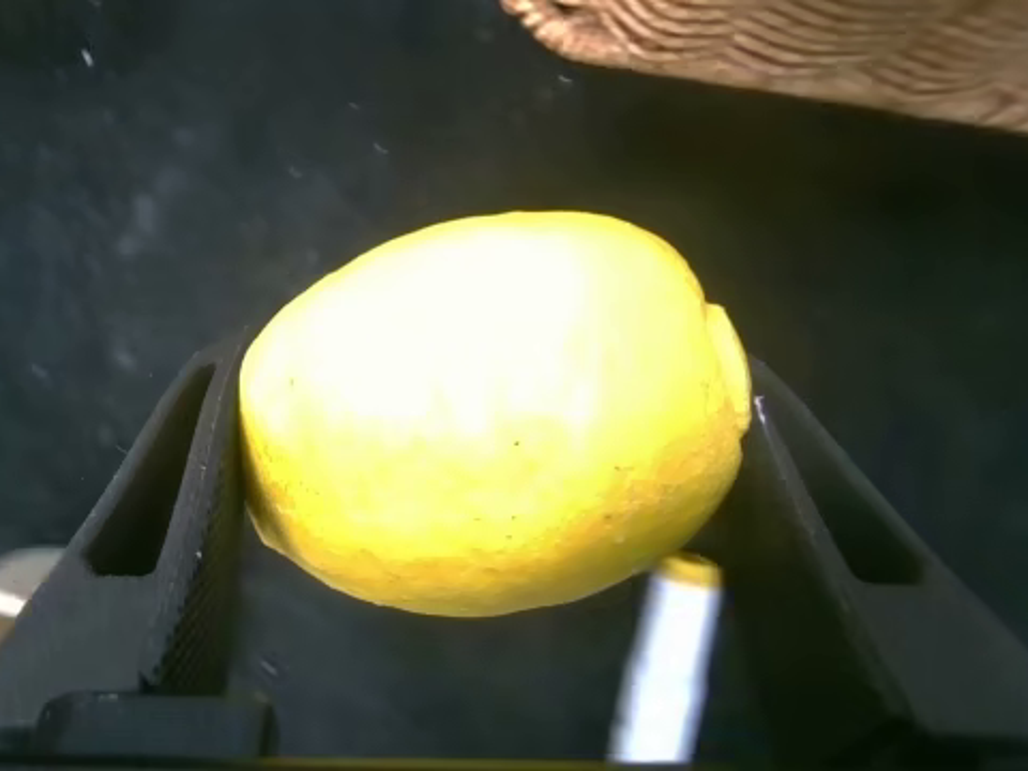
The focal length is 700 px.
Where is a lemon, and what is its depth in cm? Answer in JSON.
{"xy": [495, 384], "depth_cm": 8.3}
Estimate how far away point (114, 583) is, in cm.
7.5
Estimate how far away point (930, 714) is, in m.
0.07
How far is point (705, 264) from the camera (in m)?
0.18
